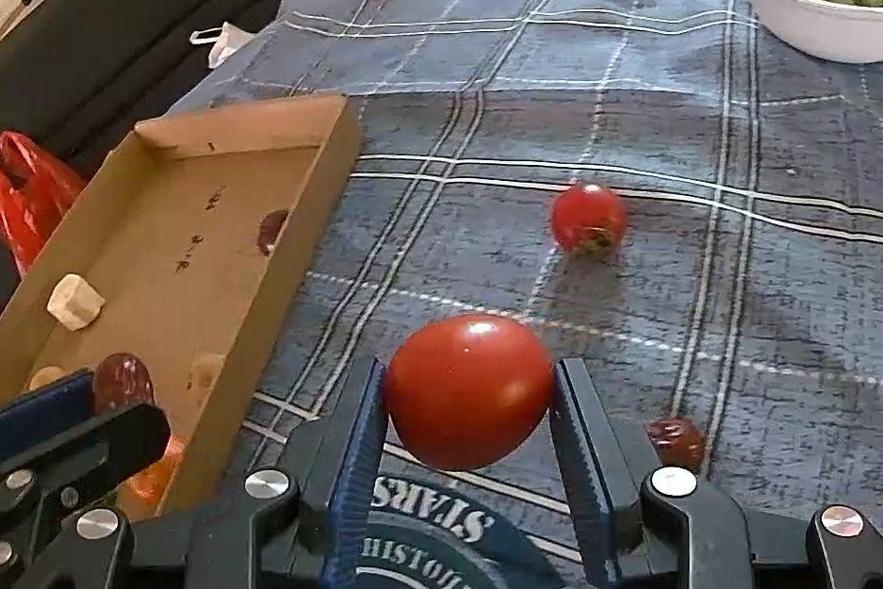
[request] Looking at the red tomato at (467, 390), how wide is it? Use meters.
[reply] 0.033 m
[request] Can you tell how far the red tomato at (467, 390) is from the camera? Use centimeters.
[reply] 10.5 cm
